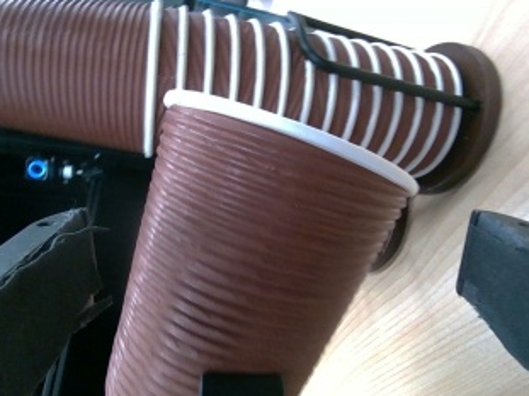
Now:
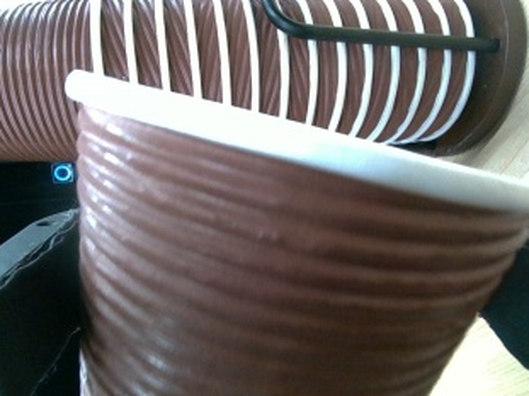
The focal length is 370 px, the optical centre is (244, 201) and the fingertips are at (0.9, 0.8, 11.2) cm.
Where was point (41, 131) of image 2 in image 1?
[88, 109]
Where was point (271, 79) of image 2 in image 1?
[295, 100]
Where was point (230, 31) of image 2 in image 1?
[267, 55]
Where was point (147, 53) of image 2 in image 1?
[195, 60]
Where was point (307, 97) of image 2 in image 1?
[322, 121]
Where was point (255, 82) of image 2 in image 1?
[282, 101]
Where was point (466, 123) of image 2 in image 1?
[448, 167]
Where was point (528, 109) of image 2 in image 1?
[498, 161]
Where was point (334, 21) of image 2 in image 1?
[352, 62]
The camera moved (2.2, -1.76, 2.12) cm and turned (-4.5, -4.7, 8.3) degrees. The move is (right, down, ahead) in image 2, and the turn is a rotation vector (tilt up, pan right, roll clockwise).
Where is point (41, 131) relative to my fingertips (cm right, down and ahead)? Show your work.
Same point in image 1: (88, 109)
Lens distortion: small
With the camera's turn undone = (88, 109) rotated by (4.5, 4.7, -8.3) degrees = (106, 102)
Parallax in x = 106 - 41 = 65 px
Pixels from centre = 106 - 244 = -138 px
Depth = (focal length × move right - pixels from centre × move ahead) / parallax = (370 × 2.2 - (-138) × 2.12) / 65 = (814 - (-292.56)) / 65 = 1106.56 / 65 = 17.0 cm
Right of the camera = (x - centre x) × depth / focal length = (41 - 244) × 17.0 / 370 = -9.3 cm
Down from the camera = (y - centre y) × depth / focal length = (131 - 201) × 17.0 / 370 = -3.2 cm
Offset = (right, down, depth) - fingertips = (-9.3, -3.2, 17.0) - (0.9, 0.8, 11.2) = (-10.2, -4.0, 5.8) cm
Between the fingers? no
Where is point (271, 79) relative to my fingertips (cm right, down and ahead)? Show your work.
Same point in image 1: (295, 100)
Lens distortion: small
With the camera's turn undone = (295, 100) rotated by (4.5, 4.7, -8.3) degrees = (310, 58)
Parallax in x = 310 - 271 = 39 px
Pixels from centre = 310 - 244 = 66 px
Depth = (focal length × move right - pixels from centre × move ahead) / parallax = (370 × 2.2 - 66 × 2.12) / 39 = (814 - 139.92) / 39 = 674.08 / 39 = 17.3 cm
Right of the camera = (x - centre x) × depth / focal length = (271 - 244) × 17.3 / 370 = 1.3 cm
Down from the camera = (y - centre y) × depth / focal length = (79 - 201) × 17.3 / 370 = -5.7 cm
Offset = (right, down, depth) - fingertips = (1.3, -5.7, 17.3) - (0.9, 0.8, 11.2) = (0.4, -6.5, 6.1) cm
Between the fingers? no
